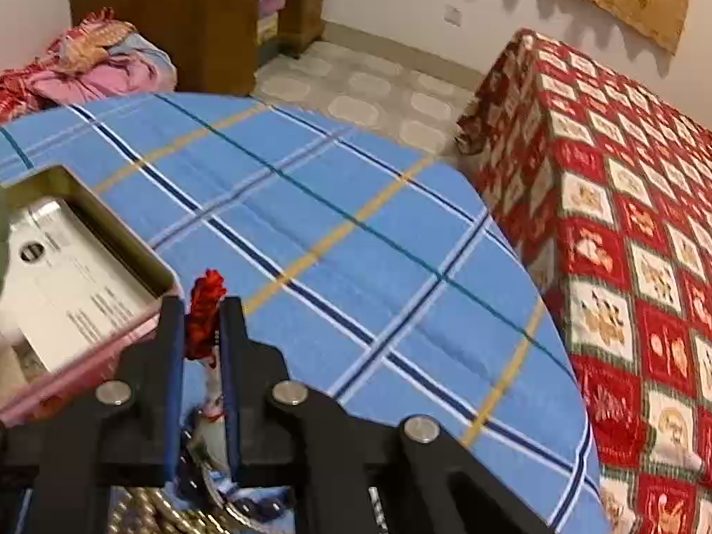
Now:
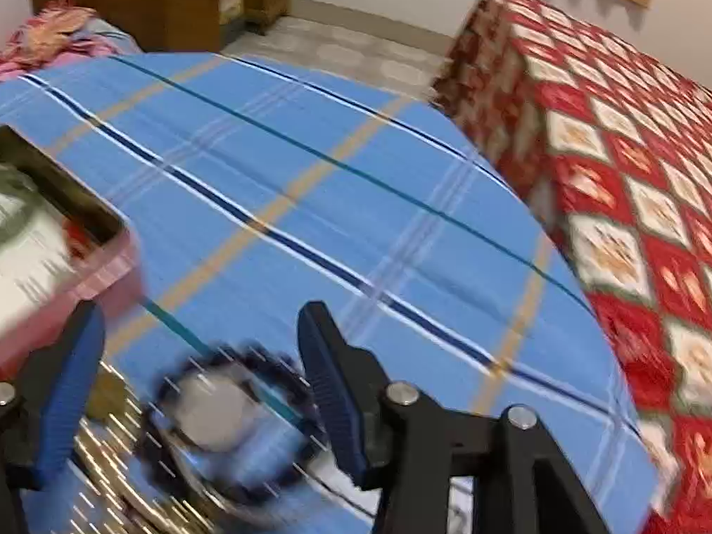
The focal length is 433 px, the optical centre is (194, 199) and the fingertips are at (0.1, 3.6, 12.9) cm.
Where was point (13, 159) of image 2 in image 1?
[63, 194]
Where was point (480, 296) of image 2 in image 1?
[471, 356]
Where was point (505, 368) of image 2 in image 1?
[483, 422]
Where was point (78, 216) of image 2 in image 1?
[123, 255]
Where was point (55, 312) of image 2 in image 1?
[105, 345]
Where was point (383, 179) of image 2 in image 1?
[399, 241]
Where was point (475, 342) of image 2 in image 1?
[461, 397]
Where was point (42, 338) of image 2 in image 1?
[96, 368]
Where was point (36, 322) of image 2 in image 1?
[87, 352]
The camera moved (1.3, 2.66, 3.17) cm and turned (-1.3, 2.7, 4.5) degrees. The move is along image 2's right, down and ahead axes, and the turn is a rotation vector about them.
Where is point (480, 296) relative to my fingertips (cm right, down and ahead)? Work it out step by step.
Match in image 1: (471, 356)
Lens distortion: too large to triangulate
Depth by eye ≈ 19.6 cm
Right of the camera ≈ 15.8 cm
Down from the camera ≈ 5.3 cm
Offset = (right, down, depth) − fingertips = (15.8, 5.3, 19.6) − (0.1, 3.6, 12.9) = (15.7, 1.7, 6.7) cm
Would closing now pinch that exact spot? no
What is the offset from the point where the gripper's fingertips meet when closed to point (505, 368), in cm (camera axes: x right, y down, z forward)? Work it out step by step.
Match in image 1: (483, 422)
Lens distortion: too large to triangulate
Depth by eye ≈ 16.2 cm
Right of the camera ≈ 15.5 cm
Down from the camera ≈ 8.4 cm
Offset = (right, down, depth) − fingertips = (15.5, 8.4, 16.2) − (0.1, 3.6, 12.9) = (15.4, 4.8, 3.3) cm
Would closing now pinch that exact spot? no
